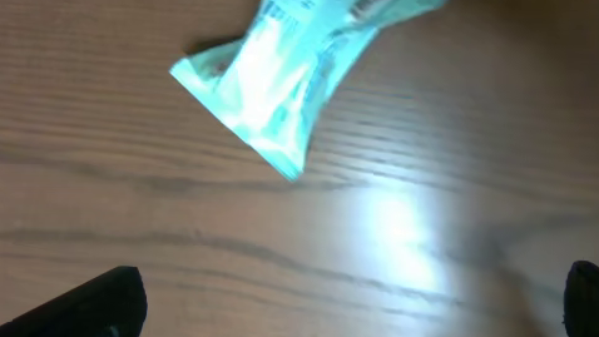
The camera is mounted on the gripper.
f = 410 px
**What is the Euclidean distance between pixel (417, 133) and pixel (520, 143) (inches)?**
The distance separating pixel (417, 133) and pixel (520, 143) is roughly 2.2 inches.

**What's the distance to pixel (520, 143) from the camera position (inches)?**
Pixel (520, 143) lies at roughly 8.2 inches from the camera.

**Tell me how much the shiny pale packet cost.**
I can't tell its price from the photo.

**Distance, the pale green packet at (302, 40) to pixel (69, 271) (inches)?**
Between the pale green packet at (302, 40) and pixel (69, 271), the distance is 9.9 inches.

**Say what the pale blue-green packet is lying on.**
a brown wood-grain surface

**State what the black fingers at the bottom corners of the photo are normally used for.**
grasping and holding objects

